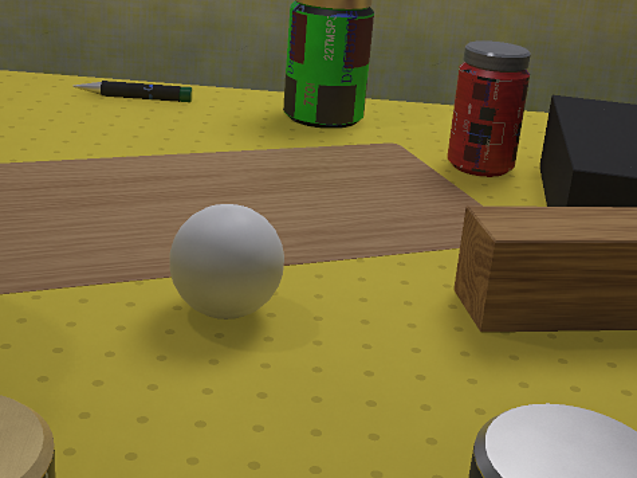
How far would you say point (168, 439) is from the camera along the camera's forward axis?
441mm

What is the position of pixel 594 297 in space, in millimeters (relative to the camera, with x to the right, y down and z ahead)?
(165, 35, 560)

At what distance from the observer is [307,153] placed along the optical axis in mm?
828

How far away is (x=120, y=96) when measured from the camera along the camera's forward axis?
3.074 feet

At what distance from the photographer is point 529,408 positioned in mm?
426

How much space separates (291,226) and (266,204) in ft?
0.140

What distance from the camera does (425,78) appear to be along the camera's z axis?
3.879ft

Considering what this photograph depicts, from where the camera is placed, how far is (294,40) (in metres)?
0.878

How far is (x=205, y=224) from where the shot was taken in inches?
20.37

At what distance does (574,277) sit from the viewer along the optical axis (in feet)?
1.808

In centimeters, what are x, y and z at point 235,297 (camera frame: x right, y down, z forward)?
(-4.6, 3.2, 51.6)

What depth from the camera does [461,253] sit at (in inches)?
23.12

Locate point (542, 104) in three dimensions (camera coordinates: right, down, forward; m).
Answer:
(0.289, -0.174, 1.195)
